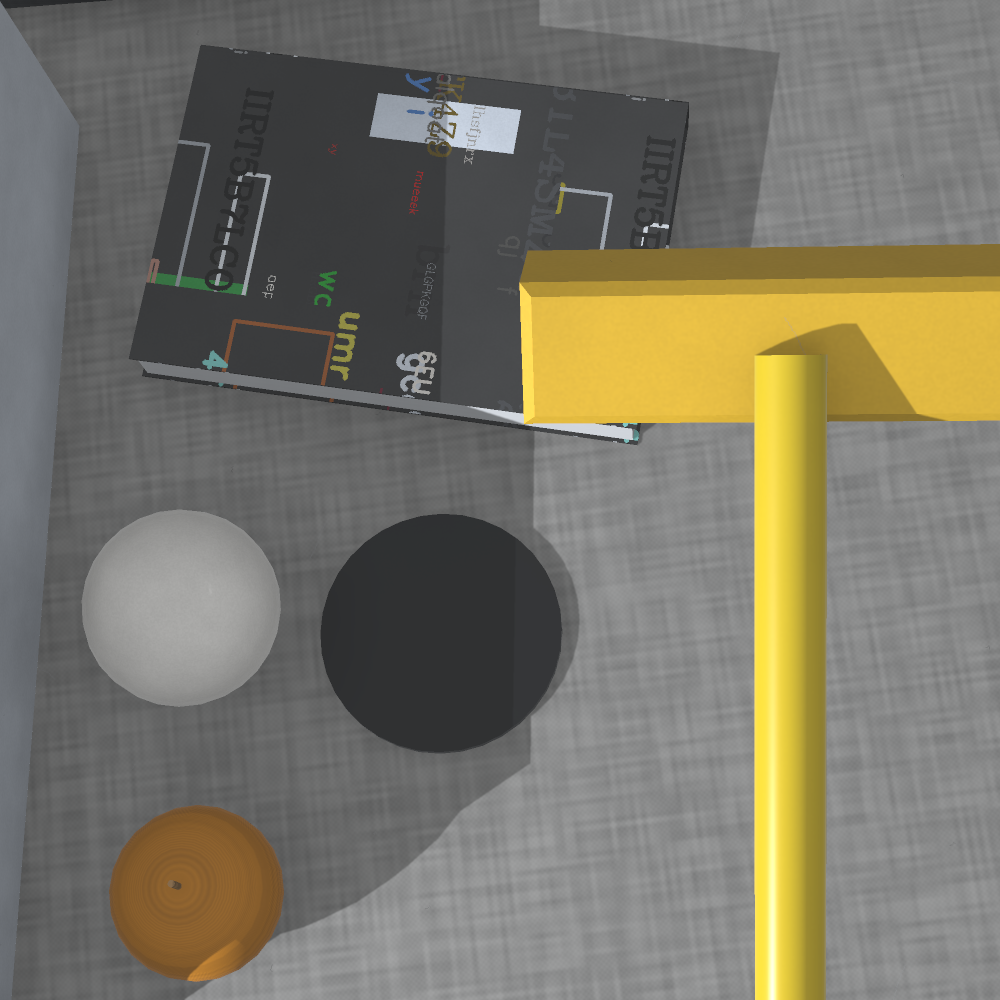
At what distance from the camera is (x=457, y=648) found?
2.523ft

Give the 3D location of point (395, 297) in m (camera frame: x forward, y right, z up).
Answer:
(0.790, -0.041, 0.079)

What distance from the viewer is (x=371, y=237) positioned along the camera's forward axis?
79.8 centimetres

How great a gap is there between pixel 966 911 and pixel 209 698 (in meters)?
0.286

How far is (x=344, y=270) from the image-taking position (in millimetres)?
795

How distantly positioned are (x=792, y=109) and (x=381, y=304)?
18.7cm

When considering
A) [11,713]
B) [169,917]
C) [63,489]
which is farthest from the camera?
[63,489]

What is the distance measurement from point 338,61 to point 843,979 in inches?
16.13

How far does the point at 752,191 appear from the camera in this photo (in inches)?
32.02

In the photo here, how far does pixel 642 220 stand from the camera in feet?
2.593

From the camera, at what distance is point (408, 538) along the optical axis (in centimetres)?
78.2

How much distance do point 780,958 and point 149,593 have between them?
0.415 metres

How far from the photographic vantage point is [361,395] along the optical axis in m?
0.793

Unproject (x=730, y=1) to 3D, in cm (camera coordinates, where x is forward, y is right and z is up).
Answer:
(83.7, 9.5, 20.7)

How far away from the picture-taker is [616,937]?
74.0cm

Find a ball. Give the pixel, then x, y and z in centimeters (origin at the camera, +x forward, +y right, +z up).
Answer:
(181, 607), at (71.3, -11.2, -3.8)

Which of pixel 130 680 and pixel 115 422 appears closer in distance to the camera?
pixel 130 680

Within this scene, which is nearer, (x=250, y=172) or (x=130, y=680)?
(x=130, y=680)
